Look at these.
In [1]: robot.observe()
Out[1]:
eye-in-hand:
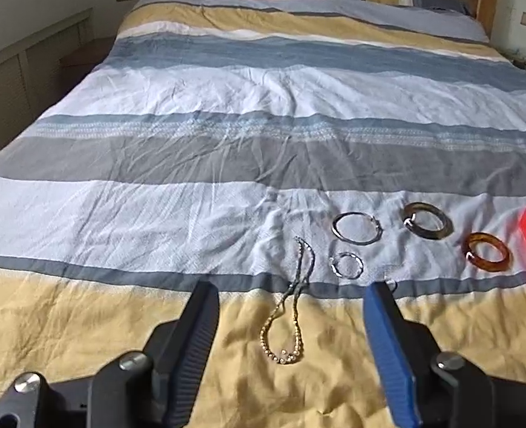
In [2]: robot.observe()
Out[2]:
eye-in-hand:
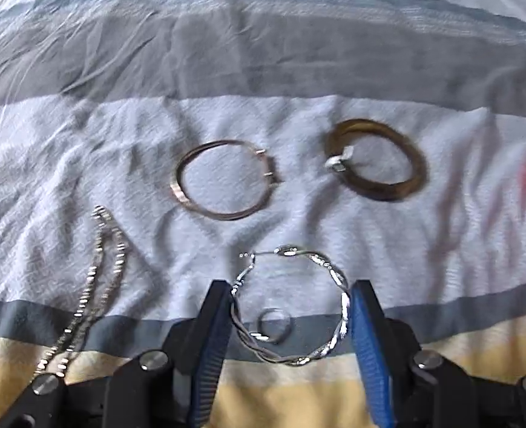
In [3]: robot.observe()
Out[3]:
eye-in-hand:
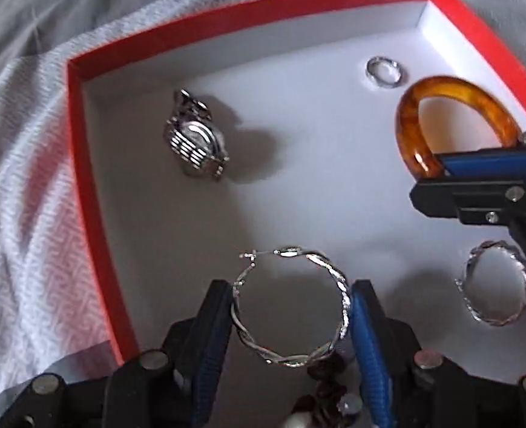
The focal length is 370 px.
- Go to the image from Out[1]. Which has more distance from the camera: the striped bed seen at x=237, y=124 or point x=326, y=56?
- point x=326, y=56
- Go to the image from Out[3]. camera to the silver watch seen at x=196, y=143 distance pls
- ~14.8 centimeters
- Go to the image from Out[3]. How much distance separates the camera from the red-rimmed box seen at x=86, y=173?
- ~12.4 centimeters
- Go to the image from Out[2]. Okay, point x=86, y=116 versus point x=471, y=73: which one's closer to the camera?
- point x=86, y=116
